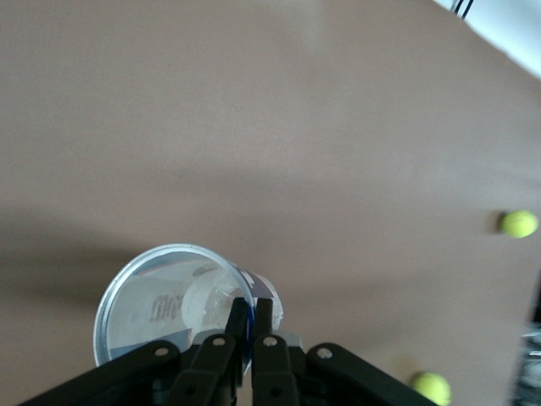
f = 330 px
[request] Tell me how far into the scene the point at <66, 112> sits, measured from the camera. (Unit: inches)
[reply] approx. 11.9 in
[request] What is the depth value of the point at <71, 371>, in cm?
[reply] approx. 34.3 cm
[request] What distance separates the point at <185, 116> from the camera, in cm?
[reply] approx. 36.2 cm
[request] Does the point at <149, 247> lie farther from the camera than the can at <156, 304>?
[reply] yes
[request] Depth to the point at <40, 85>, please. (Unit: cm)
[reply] approx. 28.9 cm
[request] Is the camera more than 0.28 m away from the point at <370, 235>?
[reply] yes
